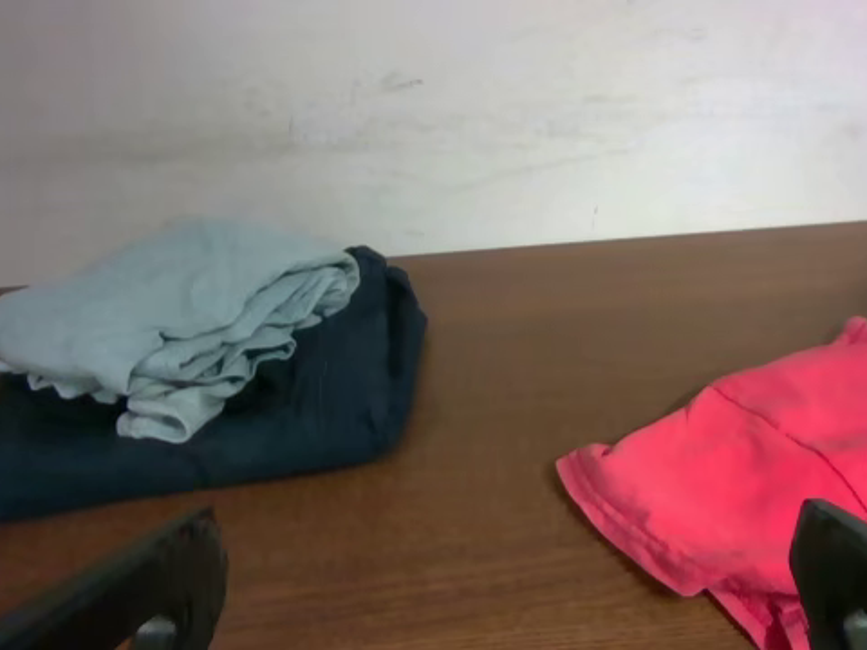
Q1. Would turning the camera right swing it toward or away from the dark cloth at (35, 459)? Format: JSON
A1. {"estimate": "away from"}

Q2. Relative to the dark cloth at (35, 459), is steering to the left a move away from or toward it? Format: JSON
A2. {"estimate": "toward"}

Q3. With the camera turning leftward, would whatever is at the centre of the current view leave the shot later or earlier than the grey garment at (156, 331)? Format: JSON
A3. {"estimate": "earlier"}

